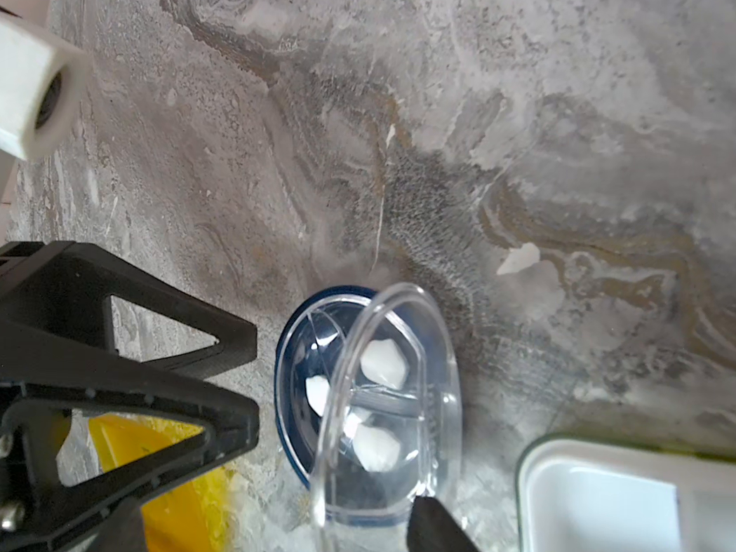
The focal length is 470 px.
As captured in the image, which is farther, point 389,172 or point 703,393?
point 389,172

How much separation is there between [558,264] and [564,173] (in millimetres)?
24

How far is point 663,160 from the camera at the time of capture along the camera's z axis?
13.4cm

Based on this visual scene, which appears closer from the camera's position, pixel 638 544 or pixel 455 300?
pixel 638 544

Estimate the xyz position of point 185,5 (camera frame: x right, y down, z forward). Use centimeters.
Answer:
(-10.8, -15.0, 25.8)

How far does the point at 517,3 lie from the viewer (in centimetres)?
15.4

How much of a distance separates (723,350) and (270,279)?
0.154 meters

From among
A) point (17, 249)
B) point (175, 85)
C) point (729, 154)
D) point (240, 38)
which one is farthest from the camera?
point (175, 85)

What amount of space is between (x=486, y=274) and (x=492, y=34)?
0.072 meters

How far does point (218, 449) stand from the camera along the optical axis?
0.431 ft

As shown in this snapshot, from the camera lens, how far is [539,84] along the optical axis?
0.492 feet

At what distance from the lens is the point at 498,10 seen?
6.18 inches

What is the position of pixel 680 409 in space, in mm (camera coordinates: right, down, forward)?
(73, 30, 131)

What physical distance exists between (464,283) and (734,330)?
0.211ft

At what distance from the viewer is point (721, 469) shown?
11.6 centimetres

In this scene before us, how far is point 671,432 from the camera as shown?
5.20 inches

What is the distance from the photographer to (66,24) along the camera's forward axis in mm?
364

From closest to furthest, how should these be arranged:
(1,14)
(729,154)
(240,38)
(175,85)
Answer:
(1,14), (729,154), (240,38), (175,85)

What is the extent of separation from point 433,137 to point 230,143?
11.4 centimetres

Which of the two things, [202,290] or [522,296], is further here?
[202,290]

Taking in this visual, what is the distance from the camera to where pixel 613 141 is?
0.140 meters

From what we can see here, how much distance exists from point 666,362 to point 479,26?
0.349ft

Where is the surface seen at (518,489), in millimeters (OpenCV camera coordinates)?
(42, 59, 152)
